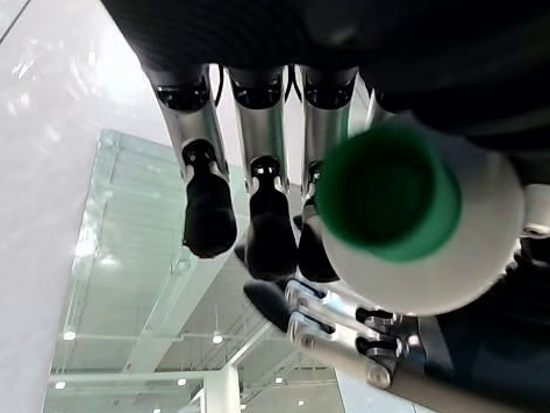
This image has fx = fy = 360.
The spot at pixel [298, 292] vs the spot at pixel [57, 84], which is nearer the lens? spot at pixel [298, 292]
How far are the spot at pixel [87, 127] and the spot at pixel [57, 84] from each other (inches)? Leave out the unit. 4.0
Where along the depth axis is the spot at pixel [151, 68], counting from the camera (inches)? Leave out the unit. 3.8
